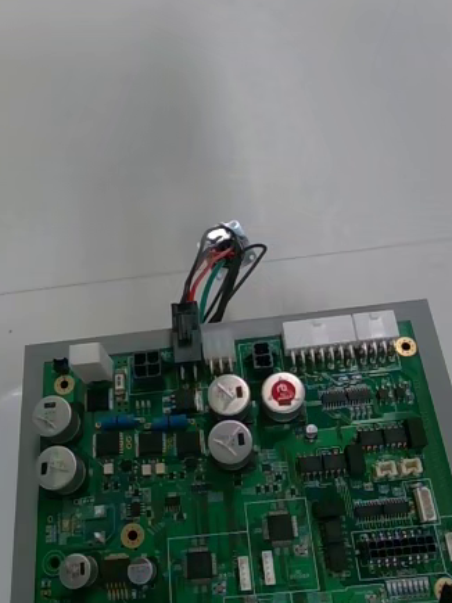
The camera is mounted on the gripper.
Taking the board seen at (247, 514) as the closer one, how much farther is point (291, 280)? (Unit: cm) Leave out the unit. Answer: 20.8
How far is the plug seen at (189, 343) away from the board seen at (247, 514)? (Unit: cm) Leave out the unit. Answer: 7.8
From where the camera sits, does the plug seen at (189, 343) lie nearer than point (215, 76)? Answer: Yes.
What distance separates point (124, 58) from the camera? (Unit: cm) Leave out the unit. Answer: 57.9
